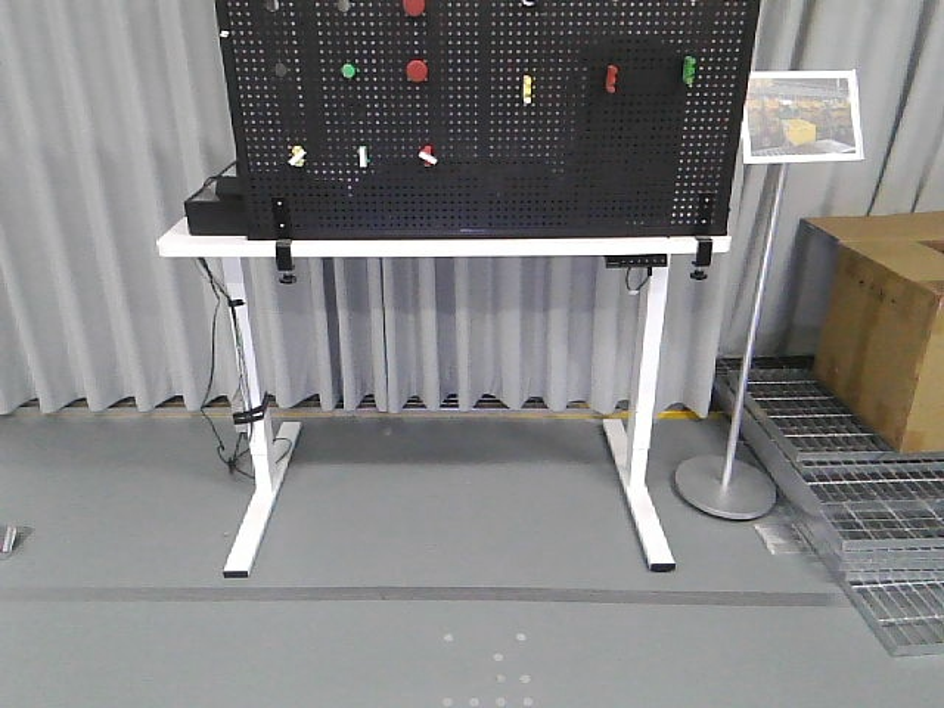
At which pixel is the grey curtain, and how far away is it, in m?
(109, 109), 2.120 m
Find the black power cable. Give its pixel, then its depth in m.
(254, 407), 1.954 m
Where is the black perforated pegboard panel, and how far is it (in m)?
(378, 120), 1.412 m
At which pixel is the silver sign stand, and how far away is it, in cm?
(789, 115), 163.7 cm
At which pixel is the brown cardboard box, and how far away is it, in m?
(872, 283), 1.947 m
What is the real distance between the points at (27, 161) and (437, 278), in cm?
127.0
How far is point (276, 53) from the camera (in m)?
1.36
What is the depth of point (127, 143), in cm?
218.5
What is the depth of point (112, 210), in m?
2.19
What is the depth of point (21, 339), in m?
2.37
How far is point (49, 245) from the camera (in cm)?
229.6
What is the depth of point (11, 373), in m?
2.39
